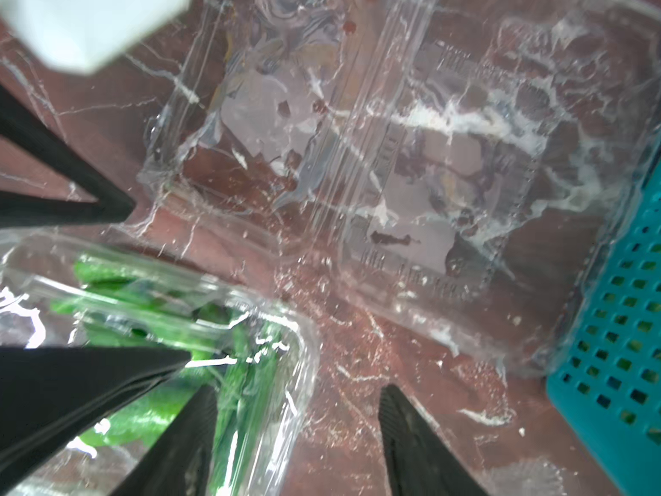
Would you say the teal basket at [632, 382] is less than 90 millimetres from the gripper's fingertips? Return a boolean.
False
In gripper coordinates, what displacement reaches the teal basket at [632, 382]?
173 millimetres to the right; 42 millimetres down; 40 millimetres forward
